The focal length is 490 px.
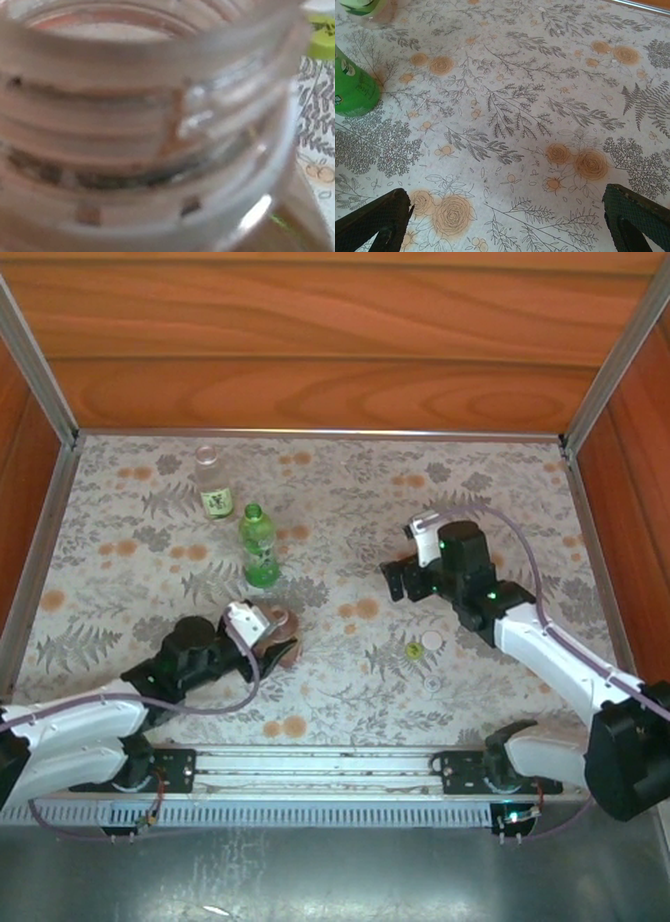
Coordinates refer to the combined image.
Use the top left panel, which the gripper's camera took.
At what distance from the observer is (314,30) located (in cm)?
31.2

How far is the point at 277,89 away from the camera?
11.83 inches

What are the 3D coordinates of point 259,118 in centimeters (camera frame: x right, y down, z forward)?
(5.0, -0.5, 28.7)

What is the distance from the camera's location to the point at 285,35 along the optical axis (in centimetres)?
32.8

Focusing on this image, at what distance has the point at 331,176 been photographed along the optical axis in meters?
0.253

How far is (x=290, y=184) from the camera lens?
0.840 ft

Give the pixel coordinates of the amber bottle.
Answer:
(114, 102)

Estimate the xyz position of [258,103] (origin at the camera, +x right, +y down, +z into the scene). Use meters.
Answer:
(0.051, -0.013, 0.295)

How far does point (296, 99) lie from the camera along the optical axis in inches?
11.31

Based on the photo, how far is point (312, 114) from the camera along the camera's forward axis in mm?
279

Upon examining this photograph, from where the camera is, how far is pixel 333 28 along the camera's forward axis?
31.1cm
